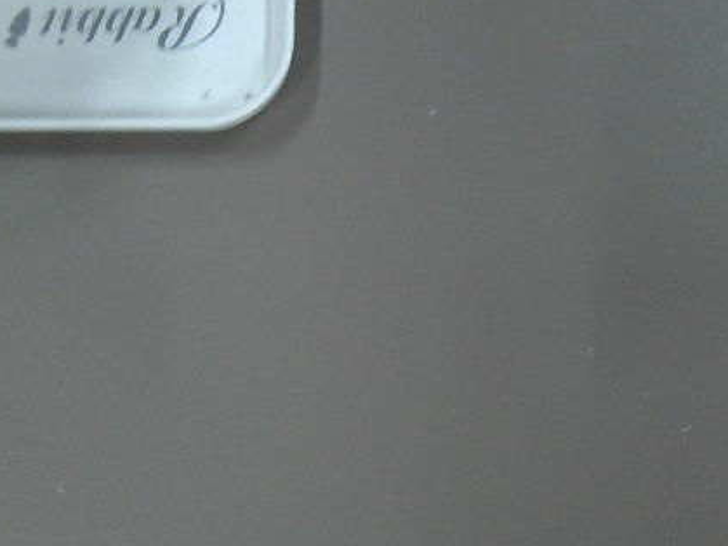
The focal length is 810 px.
Query: how far away is the spot at (421,519) from the camera in this shot
Give it in inches. Leave out the unit.
Result: 12.1
Query: Is the spot at (539,73) nearer than 6.4 in to the camera or not? (Y/N)
Result: N
Query: Give me the direct distance from the spot at (403,360) to the spot at (445,472). Give it in inches. Leave out the unit.
Result: 1.8
